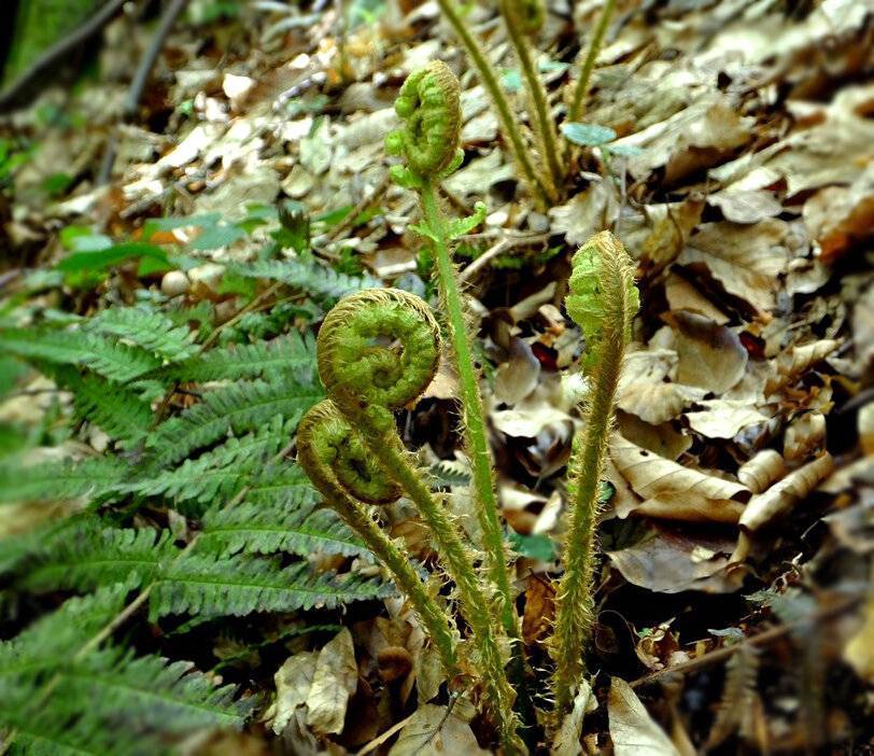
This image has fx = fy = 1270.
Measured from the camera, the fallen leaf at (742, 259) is 32 in away.
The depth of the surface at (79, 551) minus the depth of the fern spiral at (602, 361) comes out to 4 in.
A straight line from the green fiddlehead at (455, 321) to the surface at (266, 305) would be 13 in long.
